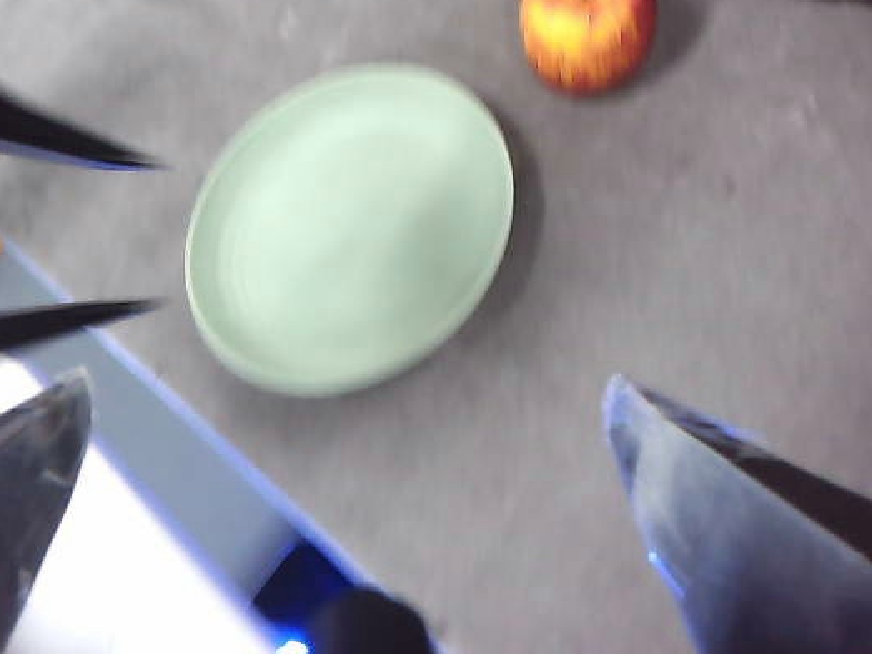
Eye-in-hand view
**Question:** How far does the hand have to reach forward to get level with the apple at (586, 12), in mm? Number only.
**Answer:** 272

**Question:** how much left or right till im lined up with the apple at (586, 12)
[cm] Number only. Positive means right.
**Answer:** +11

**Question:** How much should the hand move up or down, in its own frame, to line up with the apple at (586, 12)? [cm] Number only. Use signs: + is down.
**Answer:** -5

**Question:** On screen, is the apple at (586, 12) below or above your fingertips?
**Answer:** above

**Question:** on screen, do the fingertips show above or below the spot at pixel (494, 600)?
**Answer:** above

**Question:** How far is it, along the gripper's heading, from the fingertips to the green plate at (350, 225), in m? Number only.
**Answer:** 0.31

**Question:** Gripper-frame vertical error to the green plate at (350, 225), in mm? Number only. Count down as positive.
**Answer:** +74

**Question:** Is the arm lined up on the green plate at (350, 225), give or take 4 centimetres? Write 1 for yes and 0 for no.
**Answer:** 0

